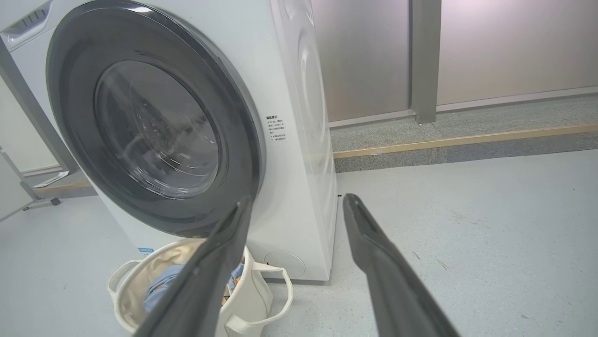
(1) how far away is point (352, 325) from the camera in this shot
Round it. Answer in a sentence.
Solution: In this image, the depth of point (352, 325) is roughly 54 cm.
(2) Distance of the washing machine located at (303, 141) from the lens? Round it. Answer in a sentence.
Solution: The picture puts the washing machine located at (303, 141) at a depth of 46 cm.
(3) Okay, the cream basket located at (126, 289) versus the frosted wall panel located at (514, 47): which one's closer to the camera? Answer in a sentence.
Solution: Between the cream basket located at (126, 289) and the frosted wall panel located at (514, 47), the one more in the foreground is the cream basket.
(4) Can you tell how far point (410, 73) is from the camera? Round it. Answer in a sentence.
Solution: From the lens, point (410, 73) is about 122 cm away.
